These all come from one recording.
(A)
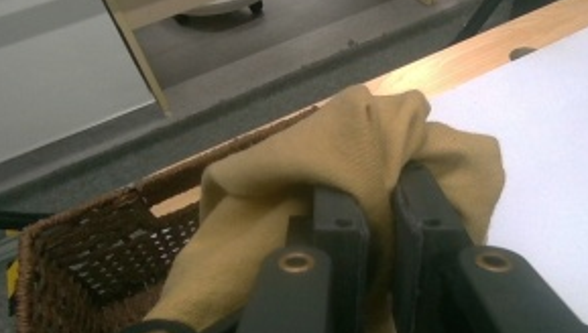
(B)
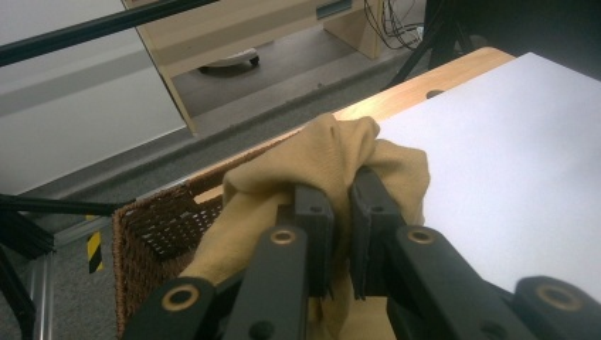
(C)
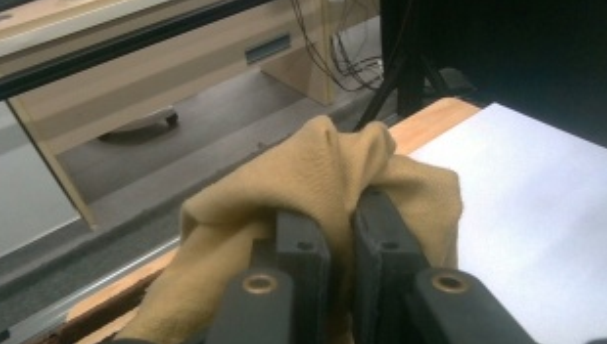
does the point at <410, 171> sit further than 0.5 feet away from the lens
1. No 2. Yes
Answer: 1.
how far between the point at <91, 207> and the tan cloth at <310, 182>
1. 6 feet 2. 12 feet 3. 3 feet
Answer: 1.
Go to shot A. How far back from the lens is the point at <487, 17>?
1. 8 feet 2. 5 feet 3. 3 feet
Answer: 2.
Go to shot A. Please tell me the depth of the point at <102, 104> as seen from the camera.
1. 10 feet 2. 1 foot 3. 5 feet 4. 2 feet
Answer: 3.
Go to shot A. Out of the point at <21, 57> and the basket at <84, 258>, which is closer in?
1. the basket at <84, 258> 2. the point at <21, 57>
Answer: 1.
